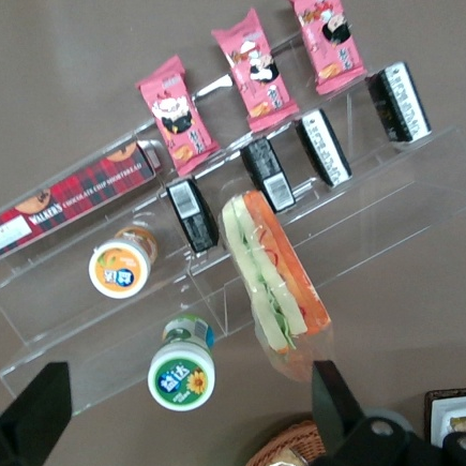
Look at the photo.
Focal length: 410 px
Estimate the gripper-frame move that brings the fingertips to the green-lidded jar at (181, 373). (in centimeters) You'd move 2.4 cm left, 9.3 cm down and 17.3 cm forward.
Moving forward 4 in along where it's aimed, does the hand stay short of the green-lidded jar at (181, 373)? Yep
